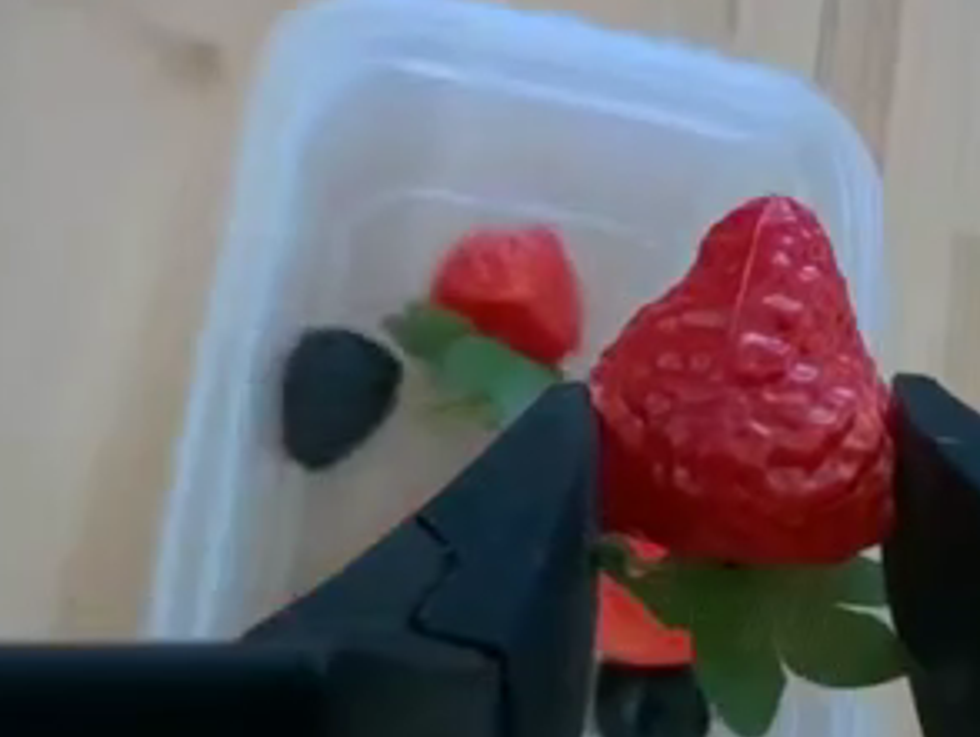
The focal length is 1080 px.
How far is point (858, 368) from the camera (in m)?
0.100
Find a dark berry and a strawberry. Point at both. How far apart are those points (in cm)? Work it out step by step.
Dark berry: pixel (341, 398), depth ≈ 21.1 cm
Strawberry: pixel (745, 388), depth ≈ 9.7 cm
Difference across the image ≈ 6.9 cm
Depth difference = 21.1 - 9.7 = 11.4 cm
Straight-line distance = √(difference across the image² + depth difference²) = √(6.9² + 11.4²) = 13.3 cm
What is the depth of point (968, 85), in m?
0.309
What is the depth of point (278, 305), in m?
0.231
